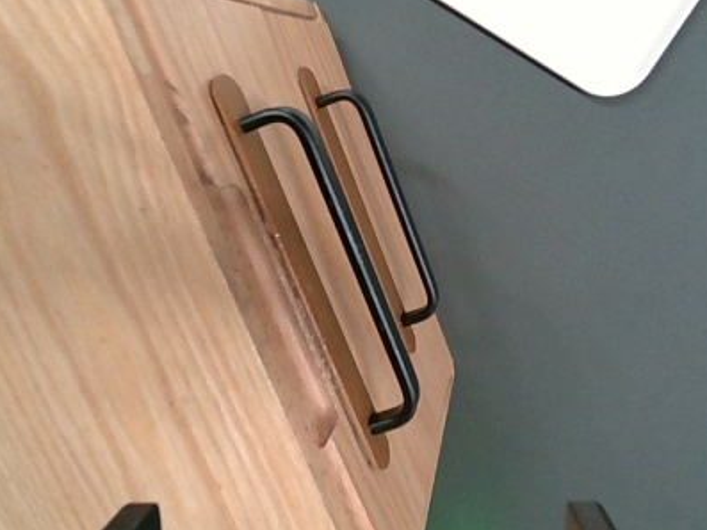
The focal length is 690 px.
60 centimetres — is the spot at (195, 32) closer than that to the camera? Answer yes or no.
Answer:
Yes.
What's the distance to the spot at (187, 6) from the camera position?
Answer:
31.3 centimetres.
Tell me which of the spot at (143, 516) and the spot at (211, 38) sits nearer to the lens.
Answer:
The spot at (143, 516).
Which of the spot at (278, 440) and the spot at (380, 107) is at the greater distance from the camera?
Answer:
The spot at (380, 107).
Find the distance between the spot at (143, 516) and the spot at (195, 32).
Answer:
23.5 centimetres.
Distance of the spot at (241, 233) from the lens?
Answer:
29.6 centimetres.
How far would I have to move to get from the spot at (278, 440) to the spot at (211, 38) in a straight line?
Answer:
18.6 centimetres.
